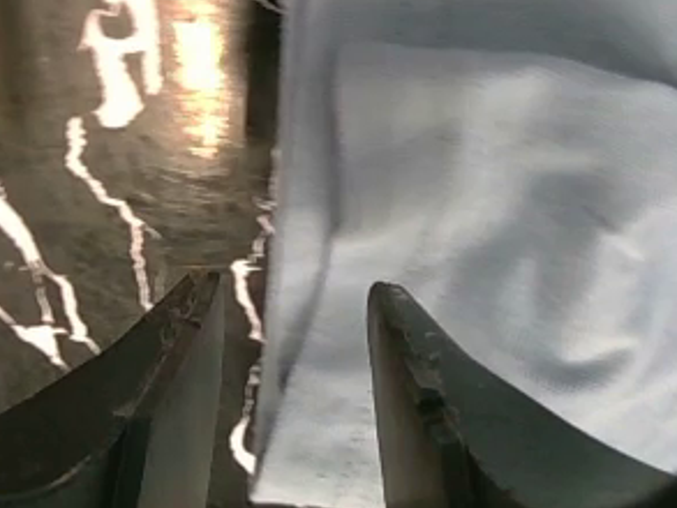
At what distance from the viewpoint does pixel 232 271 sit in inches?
7.28

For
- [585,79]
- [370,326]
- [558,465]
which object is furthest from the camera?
[585,79]

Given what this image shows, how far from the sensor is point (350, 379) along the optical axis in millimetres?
201

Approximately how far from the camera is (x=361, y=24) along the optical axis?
14.9 centimetres

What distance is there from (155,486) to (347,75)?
0.095 meters

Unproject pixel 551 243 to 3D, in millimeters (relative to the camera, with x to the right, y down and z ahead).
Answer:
(41, -2, 176)

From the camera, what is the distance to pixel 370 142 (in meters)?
0.163

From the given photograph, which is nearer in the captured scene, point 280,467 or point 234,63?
point 234,63

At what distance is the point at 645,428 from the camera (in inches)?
8.10

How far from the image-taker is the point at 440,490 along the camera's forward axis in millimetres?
69

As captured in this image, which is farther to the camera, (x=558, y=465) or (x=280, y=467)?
(x=280, y=467)

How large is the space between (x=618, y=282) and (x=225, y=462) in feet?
0.342

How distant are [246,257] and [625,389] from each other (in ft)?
0.284

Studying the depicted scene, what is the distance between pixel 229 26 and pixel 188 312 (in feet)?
0.179

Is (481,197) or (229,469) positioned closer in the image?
(481,197)

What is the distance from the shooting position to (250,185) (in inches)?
6.74

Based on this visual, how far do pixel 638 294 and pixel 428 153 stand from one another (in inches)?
2.12

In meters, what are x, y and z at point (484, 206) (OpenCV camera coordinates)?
(0.027, -0.009, 0.171)

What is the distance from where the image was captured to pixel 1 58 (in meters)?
0.157

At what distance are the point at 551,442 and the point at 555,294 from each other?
102mm

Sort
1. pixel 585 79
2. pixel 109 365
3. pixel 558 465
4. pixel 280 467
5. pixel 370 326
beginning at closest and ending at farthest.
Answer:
pixel 558 465
pixel 109 365
pixel 370 326
pixel 585 79
pixel 280 467

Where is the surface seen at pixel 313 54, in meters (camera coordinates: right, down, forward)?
(-0.004, -0.034, 0.153)

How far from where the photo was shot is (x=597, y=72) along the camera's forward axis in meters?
0.152
